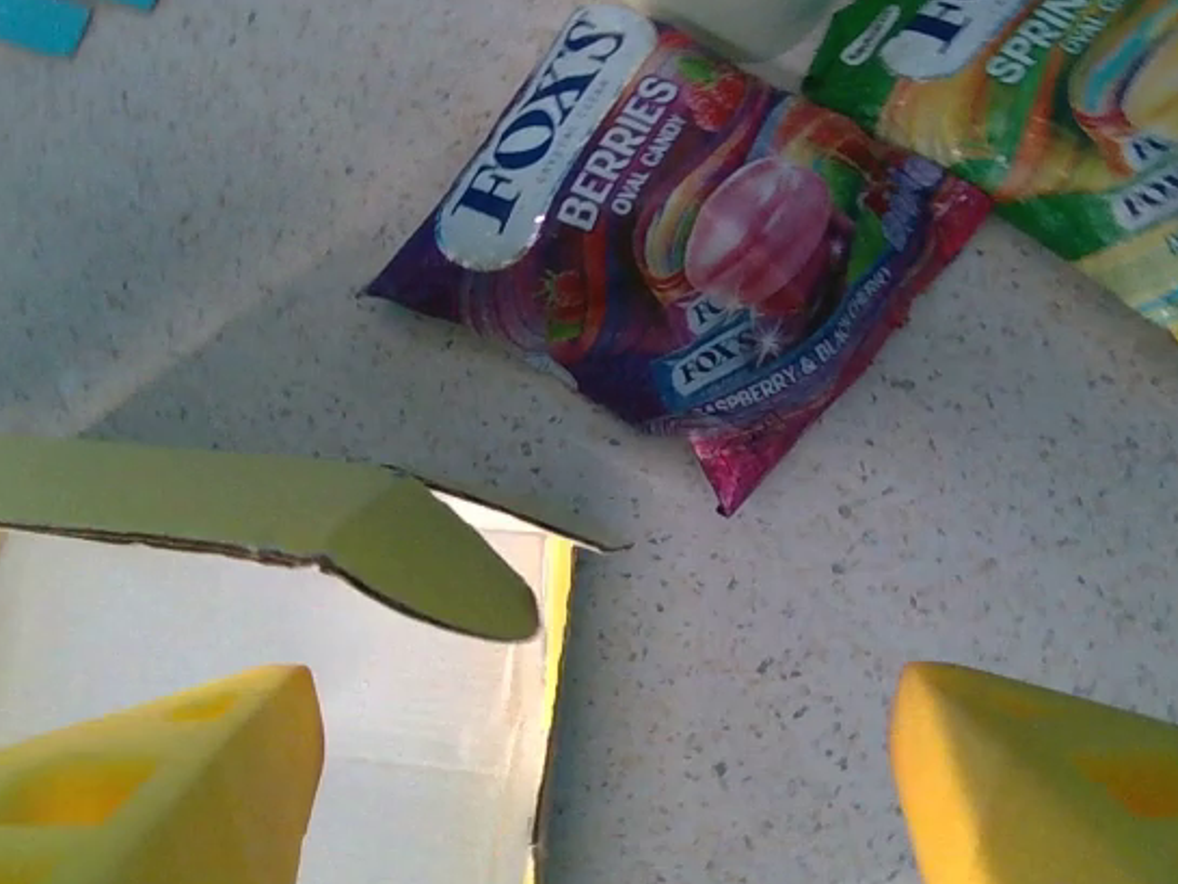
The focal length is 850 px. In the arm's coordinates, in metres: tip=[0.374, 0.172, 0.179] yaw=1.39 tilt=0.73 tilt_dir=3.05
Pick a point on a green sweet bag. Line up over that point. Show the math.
Green sweet bag: at (1105, 61)
Going straight down, the gripper lands at: (648, 654)
Offset right in the picture ≈ 0.140 m
Offset up in the picture ≈ 0.168 m
Picture right, in the arm's axes = (cos(yaw), sin(yaw)) = (cos(1.39), sin(1.39)) = (0.180, 0.984)
Picture up, in the arm's axes = (-sin(yaw), cos(yaw)) = (-0.984, 0.180)
Move = offset right * picture right + offset up * picture up = 0.140 * (0.180, 0.984) + 0.168 * (-0.984, 0.180) = (-0.140, 0.168) m
Goal = tip + move = (0.374, 0.172) + (-0.140, 0.168) = (0.234, 0.340) m
Length of the move = sqrt((-0.140)^2 + 0.168^2) = 0.219 m
Already lined up (within 0.02 m)? 0.219 >= 0.02, so no
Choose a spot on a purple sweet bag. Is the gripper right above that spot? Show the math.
Purple sweet bag: at (688, 279)
Going straight down, the gripper lands at: (648, 654)
Offset right in the picture ≈ 0.014 m
Offset up in the picture ≈ 0.104 m
Picture right, in the arm's axes = (cos(yaw), sin(yaw)) = (cos(1.39), sin(1.39)) = (0.180, 0.984)
Picture up, in the arm's axes = (-sin(yaw), cos(yaw)) = (-0.984, 0.180)
Move = offset right * picture right + offset up * picture up = 0.014 * (0.180, 0.984) + 0.104 * (-0.984, 0.180) = (-0.100, 0.032) m
Goal = tip + move = (0.374, 0.172) + (-0.100, 0.032) = (0.274, 0.204) m
Length of the move = sqrt((-0.100)^2 + 0.032^2) = 0.105 m
Lined up (within 0.02 m)? 0.105 >= 0.02, so no
